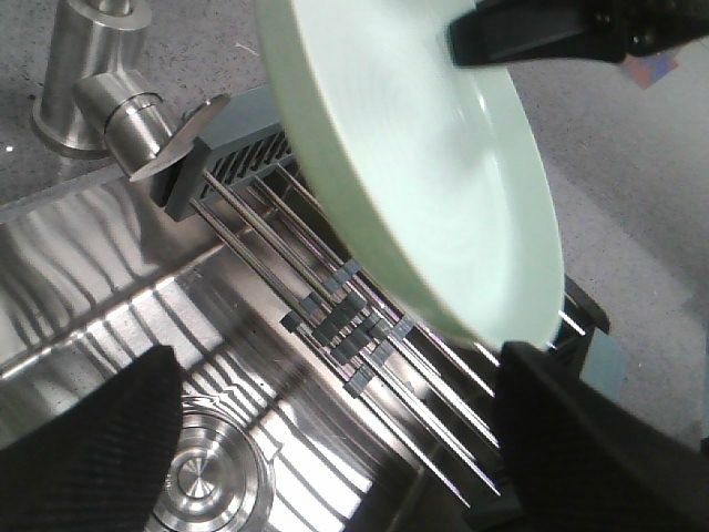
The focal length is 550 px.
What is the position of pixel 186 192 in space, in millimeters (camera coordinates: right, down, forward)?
(-119, -36, 411)

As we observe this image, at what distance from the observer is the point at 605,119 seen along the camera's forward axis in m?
0.860

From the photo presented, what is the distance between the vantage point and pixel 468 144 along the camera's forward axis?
256 mm

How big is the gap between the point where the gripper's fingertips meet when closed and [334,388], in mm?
380

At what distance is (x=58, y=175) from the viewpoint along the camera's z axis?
12.80 inches

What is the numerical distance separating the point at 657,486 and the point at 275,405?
0.421 metres

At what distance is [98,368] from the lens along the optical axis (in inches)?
17.86

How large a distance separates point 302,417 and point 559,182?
0.409 m

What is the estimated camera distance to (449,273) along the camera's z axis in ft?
0.695

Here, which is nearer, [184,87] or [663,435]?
[663,435]

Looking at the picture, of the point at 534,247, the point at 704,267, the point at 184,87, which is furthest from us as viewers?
the point at 704,267

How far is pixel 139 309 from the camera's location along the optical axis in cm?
48.4

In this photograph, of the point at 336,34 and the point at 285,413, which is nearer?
the point at 336,34

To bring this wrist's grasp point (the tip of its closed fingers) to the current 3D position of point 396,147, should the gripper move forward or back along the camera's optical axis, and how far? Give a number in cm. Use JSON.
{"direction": "forward", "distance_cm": 8.6}

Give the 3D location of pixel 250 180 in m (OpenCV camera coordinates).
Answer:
(-0.082, -0.053, 0.481)

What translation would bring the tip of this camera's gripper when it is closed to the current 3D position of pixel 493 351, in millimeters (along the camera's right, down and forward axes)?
(48, 6, 54)

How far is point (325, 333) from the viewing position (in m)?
0.425

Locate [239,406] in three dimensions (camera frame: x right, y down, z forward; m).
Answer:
(-0.089, 0.144, 0.467)

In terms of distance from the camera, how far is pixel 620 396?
455mm

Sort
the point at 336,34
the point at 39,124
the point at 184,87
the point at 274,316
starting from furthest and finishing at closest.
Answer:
1. the point at 274,316
2. the point at 184,87
3. the point at 39,124
4. the point at 336,34

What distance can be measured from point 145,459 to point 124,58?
10.22 inches

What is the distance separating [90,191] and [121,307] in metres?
0.172

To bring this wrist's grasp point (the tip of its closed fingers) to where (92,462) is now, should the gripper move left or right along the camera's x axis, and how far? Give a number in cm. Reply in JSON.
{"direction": "left", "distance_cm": 3.5}

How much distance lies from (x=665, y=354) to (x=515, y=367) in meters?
0.514

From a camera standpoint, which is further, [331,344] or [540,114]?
[540,114]

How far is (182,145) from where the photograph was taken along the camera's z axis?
30.5cm

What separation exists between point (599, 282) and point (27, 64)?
530 mm
